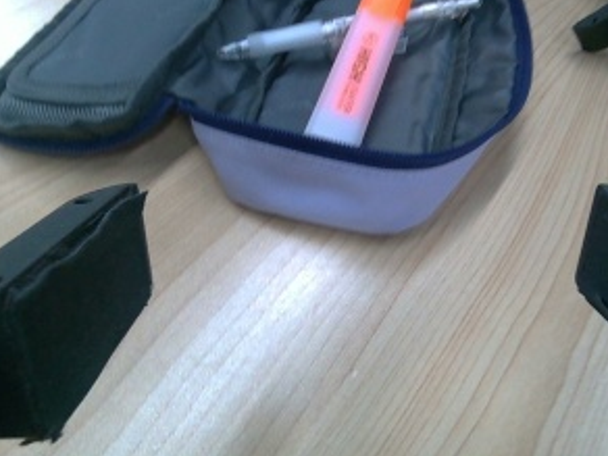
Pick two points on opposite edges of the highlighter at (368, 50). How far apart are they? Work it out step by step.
Real size ≈ 2.4 cm
Edge pixels: (343, 40), (390, 59)
Size in pixels = √((390 - 343)² + (59 - 40)²) = 51 px
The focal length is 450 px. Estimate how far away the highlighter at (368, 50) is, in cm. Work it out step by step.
Depth = focal length × real size / size in pixels = 450 × 2.4 / 51 = 21.2 cm
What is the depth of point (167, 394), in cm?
15.6
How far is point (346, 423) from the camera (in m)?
0.15
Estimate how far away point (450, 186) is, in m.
0.18
